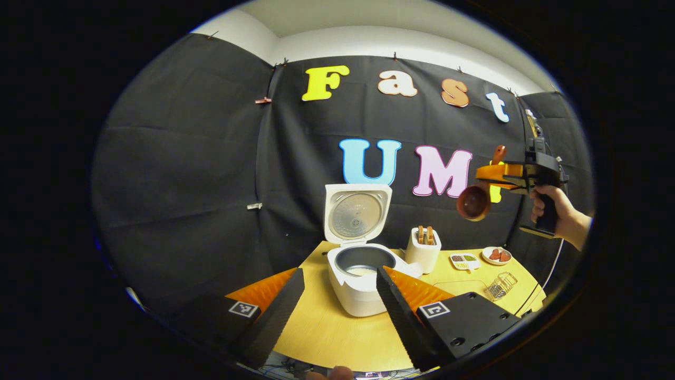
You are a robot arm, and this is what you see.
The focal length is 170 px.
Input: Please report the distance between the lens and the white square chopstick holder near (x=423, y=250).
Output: Estimated at 56.6 centimetres.
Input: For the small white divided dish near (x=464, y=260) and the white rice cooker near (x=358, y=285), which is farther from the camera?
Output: The small white divided dish is further.
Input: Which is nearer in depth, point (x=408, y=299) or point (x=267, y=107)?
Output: I'd say point (x=408, y=299).
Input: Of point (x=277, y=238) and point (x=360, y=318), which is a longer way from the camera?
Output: Point (x=277, y=238) is the more distant one.
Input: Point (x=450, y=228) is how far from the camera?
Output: 78.4 centimetres.
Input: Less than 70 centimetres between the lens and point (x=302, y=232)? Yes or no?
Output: no
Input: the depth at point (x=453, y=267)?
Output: It's 58.0 centimetres away.
